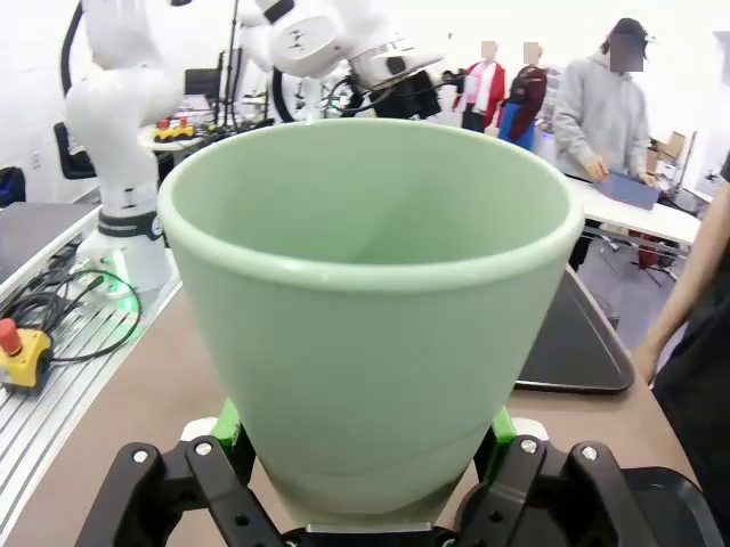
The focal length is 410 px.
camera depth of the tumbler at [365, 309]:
0.052 m
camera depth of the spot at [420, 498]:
0.097 m
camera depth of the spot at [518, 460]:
0.090 m
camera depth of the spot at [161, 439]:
0.299 m
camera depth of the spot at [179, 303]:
0.467 m
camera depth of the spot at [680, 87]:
2.879 m
